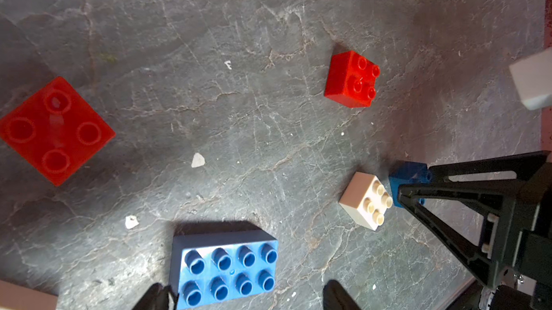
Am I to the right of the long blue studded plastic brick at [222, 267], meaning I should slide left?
yes
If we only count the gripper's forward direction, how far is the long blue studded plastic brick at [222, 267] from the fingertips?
approximately 1.7 inches
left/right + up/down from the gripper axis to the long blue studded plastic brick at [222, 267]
left by 0.5 inches and down by 1.5 inches
